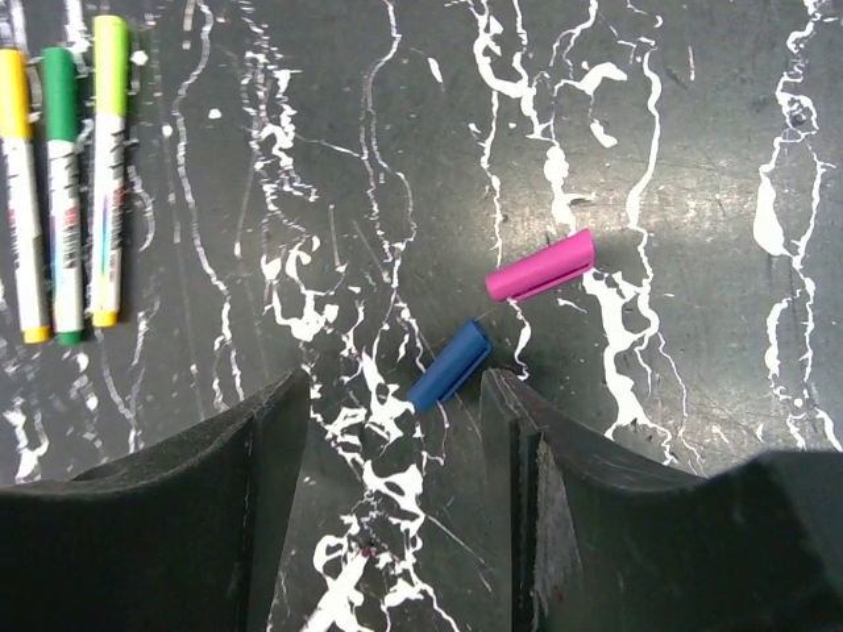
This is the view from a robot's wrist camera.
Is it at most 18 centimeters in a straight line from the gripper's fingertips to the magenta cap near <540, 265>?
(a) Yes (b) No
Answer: (a)
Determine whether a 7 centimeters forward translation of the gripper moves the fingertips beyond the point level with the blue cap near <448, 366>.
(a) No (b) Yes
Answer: (b)
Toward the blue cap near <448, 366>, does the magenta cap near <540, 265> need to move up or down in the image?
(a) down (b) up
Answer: (a)
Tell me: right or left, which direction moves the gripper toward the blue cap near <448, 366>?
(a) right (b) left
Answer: (a)
